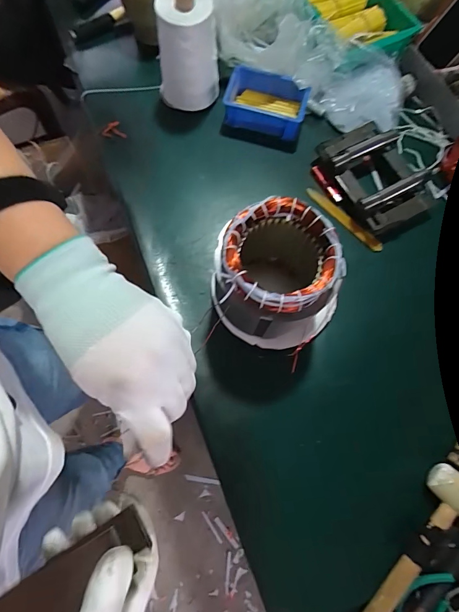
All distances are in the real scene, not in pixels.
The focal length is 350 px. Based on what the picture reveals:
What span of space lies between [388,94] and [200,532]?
4.248 feet

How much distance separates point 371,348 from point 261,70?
0.534 metres

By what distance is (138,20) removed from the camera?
0.650 m

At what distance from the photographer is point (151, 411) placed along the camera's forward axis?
0.705ft

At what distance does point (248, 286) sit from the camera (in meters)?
0.377

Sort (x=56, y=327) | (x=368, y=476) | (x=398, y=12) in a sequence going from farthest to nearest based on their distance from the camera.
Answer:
(x=398, y=12) → (x=368, y=476) → (x=56, y=327)

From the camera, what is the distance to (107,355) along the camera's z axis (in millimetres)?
214

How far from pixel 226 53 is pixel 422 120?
390mm

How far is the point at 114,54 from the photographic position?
680 mm

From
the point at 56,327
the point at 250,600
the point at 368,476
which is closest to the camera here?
the point at 56,327

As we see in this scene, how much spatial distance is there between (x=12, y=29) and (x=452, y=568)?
4.696 ft

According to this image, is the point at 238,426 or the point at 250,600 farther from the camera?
the point at 250,600

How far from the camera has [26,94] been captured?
1077mm

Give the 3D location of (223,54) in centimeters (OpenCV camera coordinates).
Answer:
(-1.2, -46.9, 64.4)

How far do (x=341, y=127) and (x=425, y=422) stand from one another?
54.8 centimetres

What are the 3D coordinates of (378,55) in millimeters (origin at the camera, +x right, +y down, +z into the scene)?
(274, -462, 637)

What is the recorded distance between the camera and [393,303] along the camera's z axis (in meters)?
0.599

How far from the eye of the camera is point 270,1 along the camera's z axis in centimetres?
61.8

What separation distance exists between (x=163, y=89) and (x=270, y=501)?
75.7 centimetres

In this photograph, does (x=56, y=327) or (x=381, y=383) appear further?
(x=381, y=383)

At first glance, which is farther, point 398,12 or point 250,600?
point 250,600

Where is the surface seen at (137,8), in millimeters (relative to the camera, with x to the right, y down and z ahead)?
(-168, -540, 627)

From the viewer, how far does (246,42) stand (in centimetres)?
64.9
